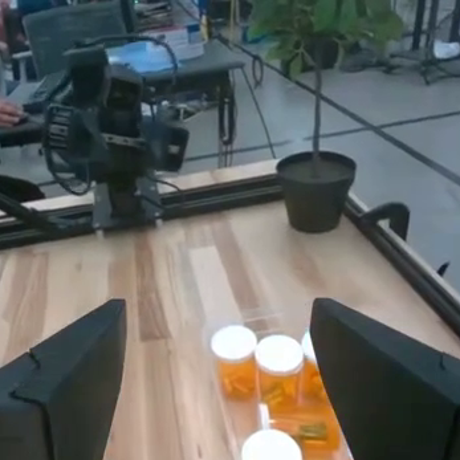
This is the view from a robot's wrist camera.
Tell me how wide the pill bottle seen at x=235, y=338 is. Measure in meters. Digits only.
0.036

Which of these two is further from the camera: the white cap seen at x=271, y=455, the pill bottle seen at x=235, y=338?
pill bottle

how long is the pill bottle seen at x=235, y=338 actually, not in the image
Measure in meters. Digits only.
0.078

